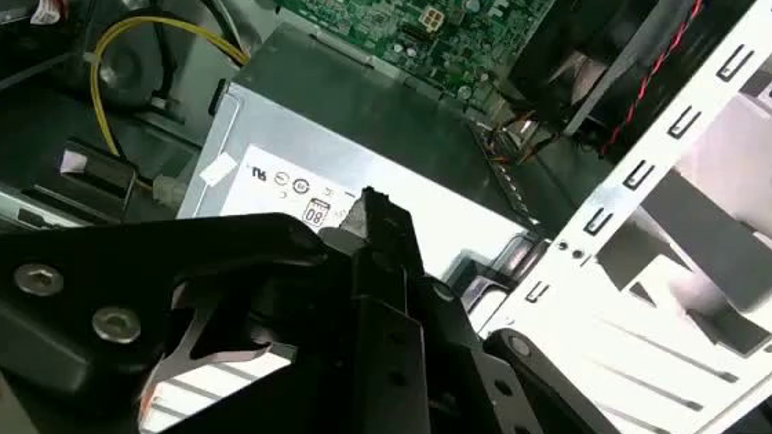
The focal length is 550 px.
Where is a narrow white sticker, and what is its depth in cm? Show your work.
Pixel: (224, 164)
Endpoints: (205, 181), (232, 157)
Apparent size = sqrt((232 - 205)**2 + (181 - 157)**2) = 36 px
Actual size ~ 1.5 cm
Distance = focal length * actual size / apparent size = 550 * 1.5 / 36 = 22.9 cm
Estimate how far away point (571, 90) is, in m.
0.225
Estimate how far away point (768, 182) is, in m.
0.368
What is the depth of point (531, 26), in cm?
31.4
